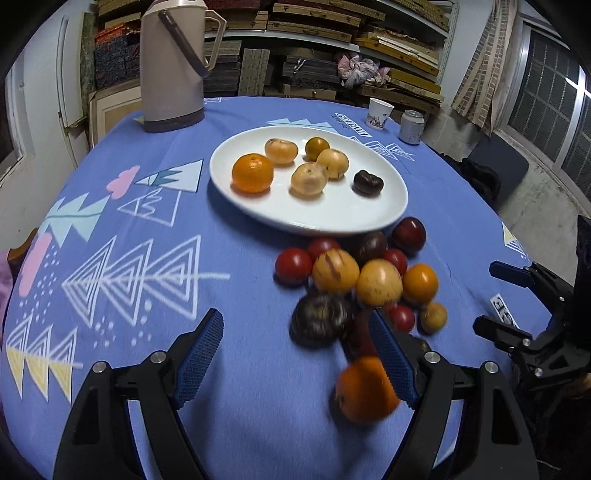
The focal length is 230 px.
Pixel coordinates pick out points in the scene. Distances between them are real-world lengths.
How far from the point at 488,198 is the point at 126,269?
1.365 m

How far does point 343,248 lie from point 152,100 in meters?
0.493

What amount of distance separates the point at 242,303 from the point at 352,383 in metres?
0.105

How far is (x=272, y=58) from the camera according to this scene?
3.743 ft

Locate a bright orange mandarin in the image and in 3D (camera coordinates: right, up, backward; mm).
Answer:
(252,174), at (-47, 83, -229)

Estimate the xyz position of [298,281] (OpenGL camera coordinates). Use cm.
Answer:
(0.2, -2.4, -18.3)

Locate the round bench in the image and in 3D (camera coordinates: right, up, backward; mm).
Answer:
(236, 425), at (-39, -115, -114)

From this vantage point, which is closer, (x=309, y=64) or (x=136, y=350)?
(x=136, y=350)

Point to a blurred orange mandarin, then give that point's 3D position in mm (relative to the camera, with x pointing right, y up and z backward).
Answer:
[366, 391], at (39, -79, -106)

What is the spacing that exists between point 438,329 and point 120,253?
0.317 metres

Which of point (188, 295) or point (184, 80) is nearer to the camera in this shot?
point (188, 295)

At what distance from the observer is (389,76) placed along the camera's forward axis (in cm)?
108.8

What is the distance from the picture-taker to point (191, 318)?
0.160 metres

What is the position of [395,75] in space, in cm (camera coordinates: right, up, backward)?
(67.2, 120.1, -109.4)

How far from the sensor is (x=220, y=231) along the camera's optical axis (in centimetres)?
22.3

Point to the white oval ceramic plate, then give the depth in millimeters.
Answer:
[332, 218], 251 millimeters

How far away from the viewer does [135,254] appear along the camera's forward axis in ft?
0.612

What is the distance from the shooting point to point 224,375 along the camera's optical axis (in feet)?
0.447

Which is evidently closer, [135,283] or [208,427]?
[208,427]

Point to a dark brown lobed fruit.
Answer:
(368,183)

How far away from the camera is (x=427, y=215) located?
30.4 cm

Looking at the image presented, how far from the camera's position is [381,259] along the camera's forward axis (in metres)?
0.177
